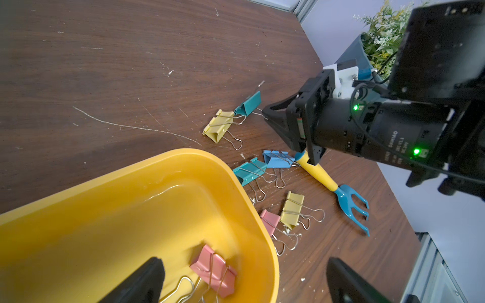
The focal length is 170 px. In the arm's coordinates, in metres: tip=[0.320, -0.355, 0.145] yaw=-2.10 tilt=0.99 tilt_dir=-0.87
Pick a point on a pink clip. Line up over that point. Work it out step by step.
Pink clip: at (212, 270)
Where the gripper would land: (194, 253)
Gap right in the picture ≈ 0.019 m
Gap up in the picture ≈ -0.016 m
Picture right, in the arm's axes = (cos(yaw), sin(yaw)) = (cos(-2.10), sin(-2.10)) = (-0.505, -0.863)
Picture up, in the arm's axes = (-sin(yaw), cos(yaw)) = (0.863, -0.505)
Move = gap right × picture right + gap up × picture up = 0.019 × (-0.505, -0.863) + (-0.016) × (0.863, -0.505) = (-0.023, -0.008) m
Target = tip + move = (0.320, -0.355) + (-0.023, -0.008) = (0.297, -0.363) m
Length of the move = √((-0.023)² + (-0.008)²) = 0.024 m
Lined up already (within 0.02 m)? 0.024 ≥ 0.02, so no
